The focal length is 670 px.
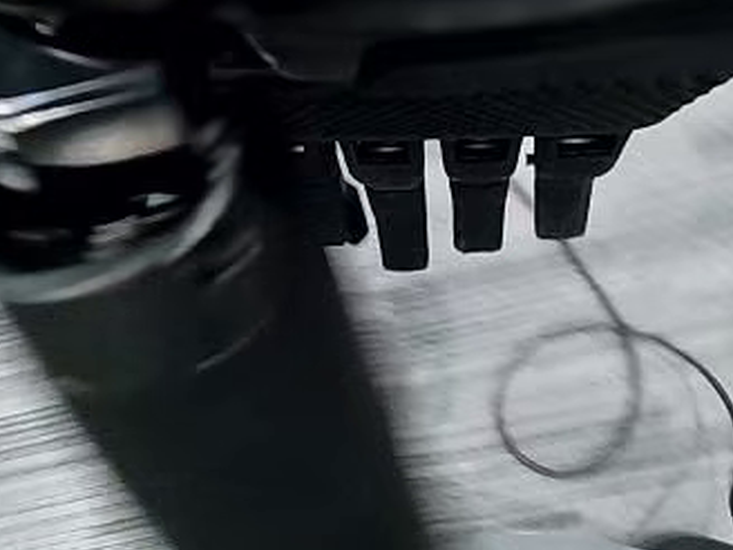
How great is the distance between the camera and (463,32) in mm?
56

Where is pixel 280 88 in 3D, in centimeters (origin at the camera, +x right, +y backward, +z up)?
(-0.8, -6.5, 1.7)

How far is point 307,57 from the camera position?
60mm

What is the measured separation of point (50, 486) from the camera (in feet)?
2.364

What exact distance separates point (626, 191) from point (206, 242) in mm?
680

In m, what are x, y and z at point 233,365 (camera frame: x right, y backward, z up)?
(-0.013, -0.068, -0.009)

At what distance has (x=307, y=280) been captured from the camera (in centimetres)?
7.0

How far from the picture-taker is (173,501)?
0.243 feet

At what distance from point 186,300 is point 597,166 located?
78 mm

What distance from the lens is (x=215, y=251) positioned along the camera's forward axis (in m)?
0.064

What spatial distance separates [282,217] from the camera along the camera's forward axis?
2.67 inches

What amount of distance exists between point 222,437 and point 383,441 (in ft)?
0.068

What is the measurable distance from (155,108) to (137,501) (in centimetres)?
4.3

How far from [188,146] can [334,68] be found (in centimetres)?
1.5

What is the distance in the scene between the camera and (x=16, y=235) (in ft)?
0.208

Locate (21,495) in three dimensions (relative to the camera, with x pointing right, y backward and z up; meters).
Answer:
(-0.361, -0.726, -0.231)

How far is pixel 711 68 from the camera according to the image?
0.062 metres

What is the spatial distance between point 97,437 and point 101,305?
1.8cm
